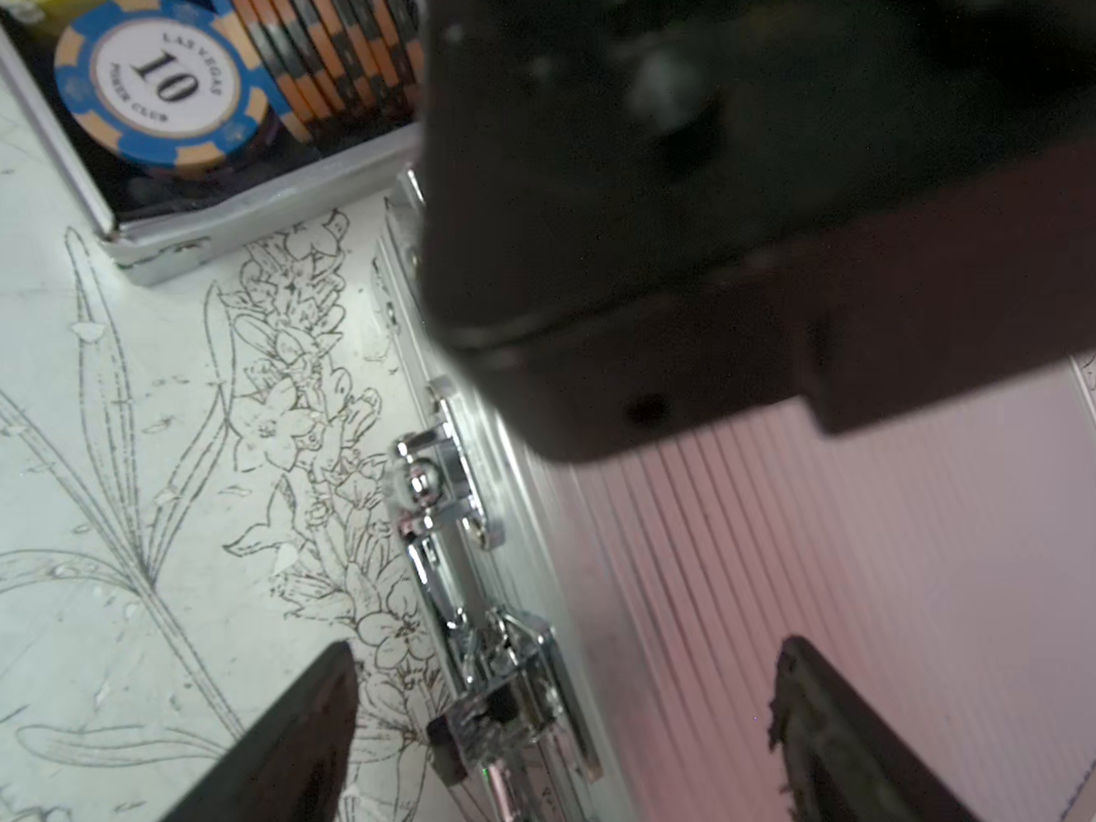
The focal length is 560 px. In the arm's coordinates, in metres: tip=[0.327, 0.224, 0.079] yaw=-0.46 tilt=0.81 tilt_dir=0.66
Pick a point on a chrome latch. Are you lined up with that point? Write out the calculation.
Chrome latch: pixel (502, 686)
Where the gripper would land if lowered straight down: (541, 656)
Offset right in the picture ≈ -0.005 m
Offset up in the picture ≈ -0.006 m
Picture right, in the arm's axes = (cos(yaw), sin(yaw)) = (cos(-0.46), sin(-0.46)) = (0.896, -0.444)
Picture up, in the arm's axes = (-sin(yaw), cos(yaw)) = (0.444, 0.896)
Move = offset right × picture right + offset up × picture up = -0.005 × (0.896, -0.444) + (-0.006) × (0.444, 0.896) = (-0.007, -0.003) m
Target = tip + move = (0.327, 0.224) + (-0.007, -0.003) = (0.320, 0.221) m
Length of the move = √((-0.007)² + (-0.003)²) = 0.008 m
Lined up (within 0.02 m)? 0.008 < 0.02, so yes
